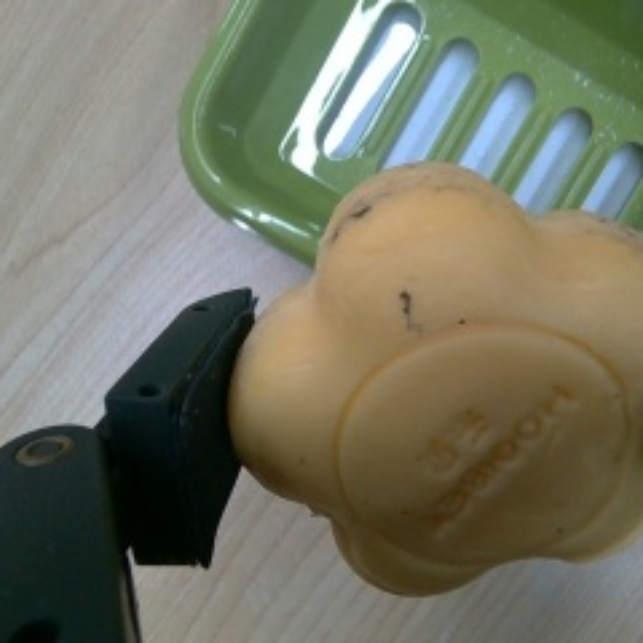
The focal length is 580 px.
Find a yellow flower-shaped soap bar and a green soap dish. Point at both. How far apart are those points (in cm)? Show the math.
Yellow flower-shaped soap bar: pixel (459, 376), depth ~ 6.6 cm
Green soap dish: pixel (633, 108), depth ~ 14.8 cm
Offset in the image plane ~ 8.3 cm
Depth offset = 14.8 - 6.6 = 8.2 cm
Distance = sqrt(offset in the image plane**2 + depth offset**2) = sqrt(8.3**2 + 8.2**2) = 11.7 cm
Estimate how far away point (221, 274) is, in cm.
16.3
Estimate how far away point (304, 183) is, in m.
0.145
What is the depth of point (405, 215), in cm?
6.6
